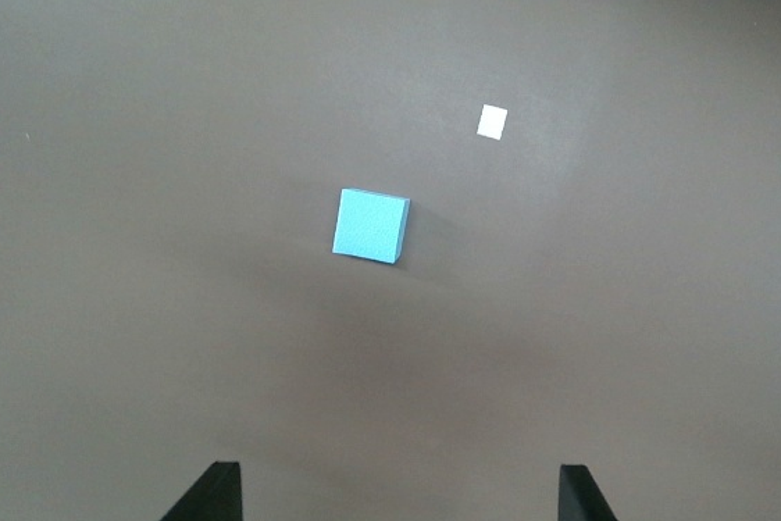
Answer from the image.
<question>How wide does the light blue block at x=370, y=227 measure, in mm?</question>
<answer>Approximately 64 millimeters.</answer>
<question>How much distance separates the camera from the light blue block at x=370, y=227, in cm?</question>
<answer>The light blue block at x=370, y=227 sits about 49.9 centimeters away.</answer>
